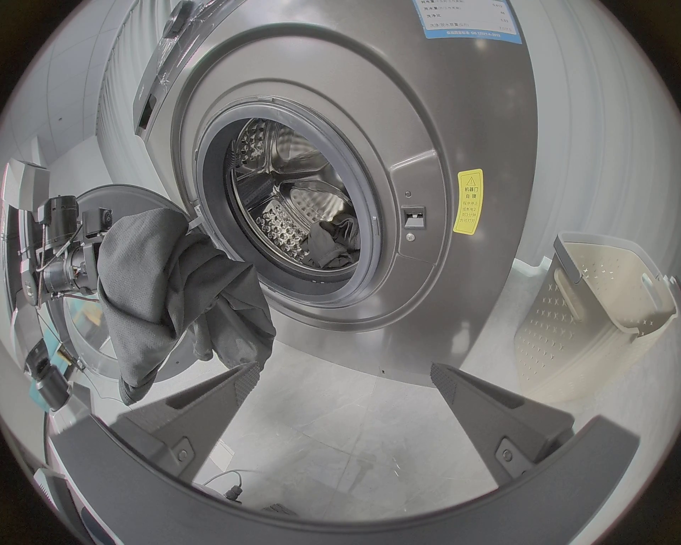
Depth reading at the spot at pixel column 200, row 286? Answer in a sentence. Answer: Judging by eye, the spot at pixel column 200, row 286 is 16.4cm from the camera.
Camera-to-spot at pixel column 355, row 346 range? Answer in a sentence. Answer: The depth of the spot at pixel column 355, row 346 is 37.8cm.
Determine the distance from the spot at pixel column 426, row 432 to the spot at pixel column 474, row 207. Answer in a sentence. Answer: Taking depth into account, the spot at pixel column 426, row 432 and the spot at pixel column 474, row 207 are 48.9cm apart.
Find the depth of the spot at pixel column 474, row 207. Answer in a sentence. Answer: The spot at pixel column 474, row 207 appears at a camera distance of 12.0cm.
